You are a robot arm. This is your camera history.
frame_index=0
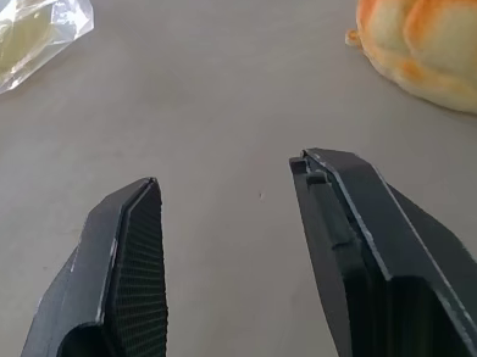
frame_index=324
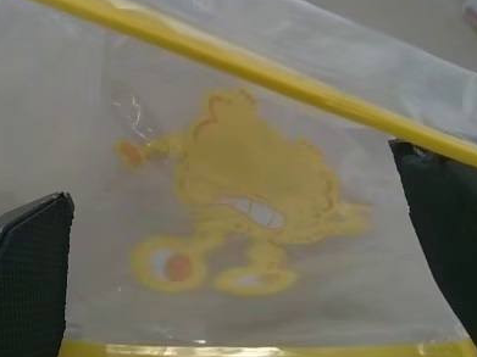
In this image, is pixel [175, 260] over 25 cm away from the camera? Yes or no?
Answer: no
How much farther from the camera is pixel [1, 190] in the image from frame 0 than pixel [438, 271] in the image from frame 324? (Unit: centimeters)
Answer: 7.6
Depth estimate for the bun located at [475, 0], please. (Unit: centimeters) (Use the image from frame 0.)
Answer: 14.1
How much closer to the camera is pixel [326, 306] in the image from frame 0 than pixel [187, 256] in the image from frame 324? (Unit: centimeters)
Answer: 7.3
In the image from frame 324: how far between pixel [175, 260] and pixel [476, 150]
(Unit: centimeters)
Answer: 9.1
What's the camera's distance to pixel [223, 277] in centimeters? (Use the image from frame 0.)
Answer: 9.7
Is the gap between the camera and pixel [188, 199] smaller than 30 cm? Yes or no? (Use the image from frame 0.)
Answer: yes
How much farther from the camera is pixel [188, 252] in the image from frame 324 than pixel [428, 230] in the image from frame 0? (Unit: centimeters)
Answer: 8.1
